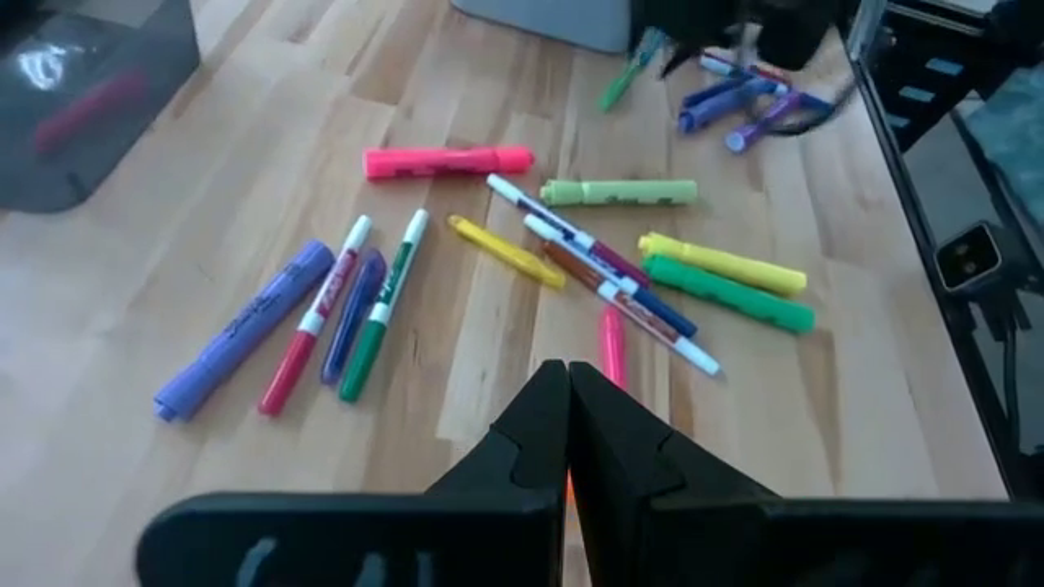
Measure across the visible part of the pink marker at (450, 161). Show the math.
True span ≈ 12.0 cm
Edge pixels: (364, 165), (534, 158)
Span in pixels = √((534 − 364)² + (165 − 158)²) = 170 px
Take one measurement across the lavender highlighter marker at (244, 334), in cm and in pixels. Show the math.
True span ≈ 12.1 cm
Edge pixels: (161, 418), (329, 250)
Span in pixels = √((329 − 161)² + (418 − 250)²) = 238 px
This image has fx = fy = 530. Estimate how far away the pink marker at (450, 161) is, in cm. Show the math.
Depth = focal length × true span / span in pixels = 530 × 12.0 / 170 = 37.4 cm
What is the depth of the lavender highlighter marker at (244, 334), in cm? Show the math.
Depth = focal length × true span / span in pixels = 530 × 12.1 / 238 = 26.9 cm
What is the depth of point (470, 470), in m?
0.062
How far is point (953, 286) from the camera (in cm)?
40.2
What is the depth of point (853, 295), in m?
0.399
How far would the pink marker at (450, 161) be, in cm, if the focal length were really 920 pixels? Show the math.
Depth = focal length × true span / span in pixels = 920 × 12.0 / 170 = 64.9 cm
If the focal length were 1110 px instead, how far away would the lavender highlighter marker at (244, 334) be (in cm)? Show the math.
Depth = focal length × true span / span in pixels = 1110 × 12.1 / 238 = 56.4 cm
